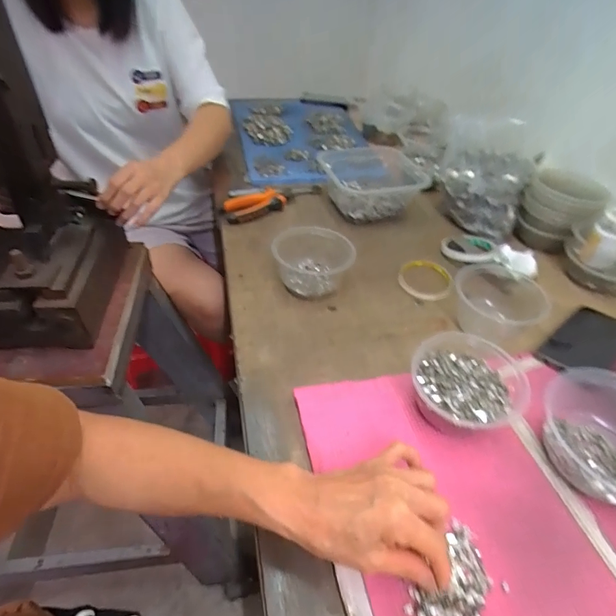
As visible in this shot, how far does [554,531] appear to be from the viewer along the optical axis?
13.89 inches

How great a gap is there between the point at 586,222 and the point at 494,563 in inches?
20.82

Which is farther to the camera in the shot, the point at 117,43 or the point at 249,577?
the point at 249,577

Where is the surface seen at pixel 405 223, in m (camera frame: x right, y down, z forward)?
(0.179, -0.156, 0.734)

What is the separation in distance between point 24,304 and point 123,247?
20.8 centimetres

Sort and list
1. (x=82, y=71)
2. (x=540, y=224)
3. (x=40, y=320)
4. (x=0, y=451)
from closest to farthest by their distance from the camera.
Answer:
(x=0, y=451)
(x=40, y=320)
(x=540, y=224)
(x=82, y=71)

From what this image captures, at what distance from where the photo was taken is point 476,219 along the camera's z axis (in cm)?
69.2

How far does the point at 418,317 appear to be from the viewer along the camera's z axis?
0.56m

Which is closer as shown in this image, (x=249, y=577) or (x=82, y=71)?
(x=82, y=71)

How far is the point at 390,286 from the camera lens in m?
0.59

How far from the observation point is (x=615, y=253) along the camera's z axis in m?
0.58

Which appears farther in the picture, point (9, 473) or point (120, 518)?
point (120, 518)

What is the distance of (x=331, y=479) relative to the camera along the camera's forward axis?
0.32 meters

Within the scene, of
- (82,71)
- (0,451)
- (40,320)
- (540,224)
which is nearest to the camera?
(0,451)

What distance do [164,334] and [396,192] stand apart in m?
0.54

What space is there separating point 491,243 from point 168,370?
757 millimetres

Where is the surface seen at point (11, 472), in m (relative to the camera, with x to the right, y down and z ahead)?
(-0.197, 0.109, 0.265)

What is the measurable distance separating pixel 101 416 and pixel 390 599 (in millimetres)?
284

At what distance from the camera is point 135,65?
0.72 meters

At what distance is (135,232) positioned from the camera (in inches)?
34.26

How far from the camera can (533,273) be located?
628mm

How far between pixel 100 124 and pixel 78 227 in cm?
34.9

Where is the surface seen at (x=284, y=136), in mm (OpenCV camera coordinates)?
(-55, -411, 960)
